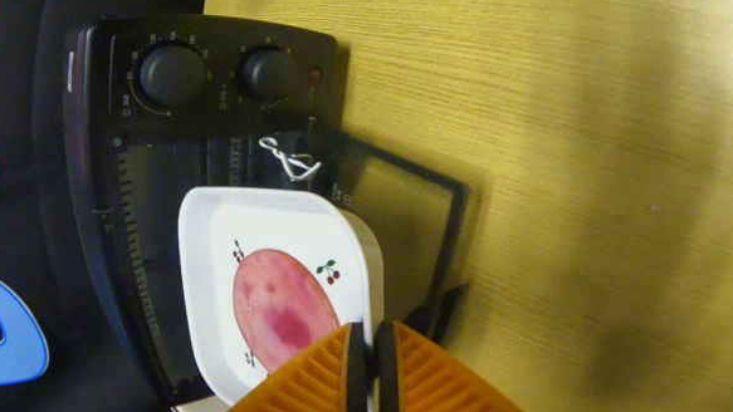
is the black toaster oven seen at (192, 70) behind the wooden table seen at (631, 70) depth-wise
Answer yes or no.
yes

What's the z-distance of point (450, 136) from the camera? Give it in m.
0.259 metres

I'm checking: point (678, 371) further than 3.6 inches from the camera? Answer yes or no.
yes

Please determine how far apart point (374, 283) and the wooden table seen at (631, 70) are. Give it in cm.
17.3 centimetres

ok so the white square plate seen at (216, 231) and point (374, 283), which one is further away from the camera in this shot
the white square plate seen at (216, 231)

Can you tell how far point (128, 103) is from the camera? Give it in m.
0.187 metres

